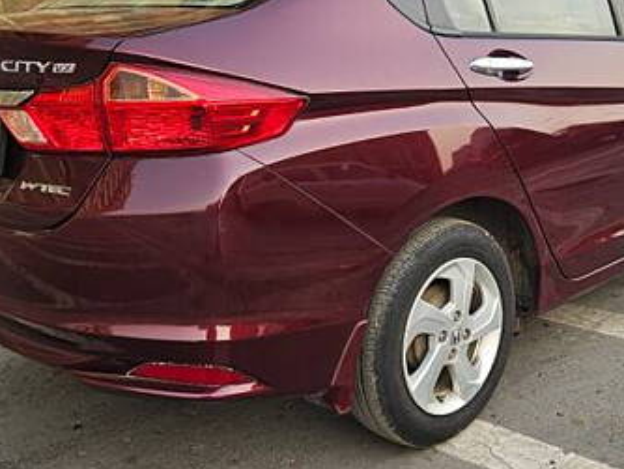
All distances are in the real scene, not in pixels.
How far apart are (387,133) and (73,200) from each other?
31.4 inches

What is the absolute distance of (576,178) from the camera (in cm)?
283

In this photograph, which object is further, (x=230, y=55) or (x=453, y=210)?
(x=453, y=210)

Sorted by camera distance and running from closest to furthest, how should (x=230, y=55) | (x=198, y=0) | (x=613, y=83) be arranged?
(x=230, y=55) < (x=198, y=0) < (x=613, y=83)

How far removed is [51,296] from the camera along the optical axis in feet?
7.11

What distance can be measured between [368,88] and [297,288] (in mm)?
546

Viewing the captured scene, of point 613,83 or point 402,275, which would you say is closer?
point 402,275

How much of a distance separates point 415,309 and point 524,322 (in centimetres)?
83

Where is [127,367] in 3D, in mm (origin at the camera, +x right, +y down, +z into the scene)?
(-441, 319, 2113)

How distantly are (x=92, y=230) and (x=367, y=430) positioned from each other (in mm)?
1111

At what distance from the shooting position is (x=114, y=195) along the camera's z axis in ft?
6.58

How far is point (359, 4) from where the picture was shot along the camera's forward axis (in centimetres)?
226

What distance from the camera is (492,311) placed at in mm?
2649

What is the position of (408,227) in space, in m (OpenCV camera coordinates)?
(0.26, -0.02, 2.30)

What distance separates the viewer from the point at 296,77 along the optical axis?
2072mm

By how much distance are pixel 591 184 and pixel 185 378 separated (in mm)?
1588

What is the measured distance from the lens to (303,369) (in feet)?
7.20

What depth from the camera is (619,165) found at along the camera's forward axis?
3013 millimetres

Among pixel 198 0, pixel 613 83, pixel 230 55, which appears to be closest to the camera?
pixel 230 55

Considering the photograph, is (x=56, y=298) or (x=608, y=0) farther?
(x=608, y=0)

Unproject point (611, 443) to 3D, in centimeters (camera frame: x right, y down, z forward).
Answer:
(90, 63, 253)

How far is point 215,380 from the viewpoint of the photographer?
2094 mm

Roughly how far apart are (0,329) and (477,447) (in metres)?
1.40
